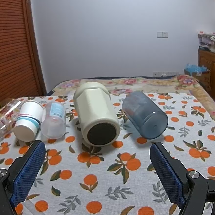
**how wide the blue cup at 144,114 is? Answer in a sentence.**
The true width of the blue cup at 144,114 is 61 mm.

**Quick one: depth of the cream tumbler at 97,115? Answer in a sentence.**
From the viewpoint of this photo, the cream tumbler at 97,115 is 255 mm away.

**what depth is the orange-print cloth at 102,189 at
Answer in a sentence.**
The camera's distance to the orange-print cloth at 102,189 comes out to 193 mm.

**For this image, determine the depth of the blue cup at 144,114. Answer in a sentence.**
In this image, the depth of the blue cup at 144,114 is roughly 271 mm.

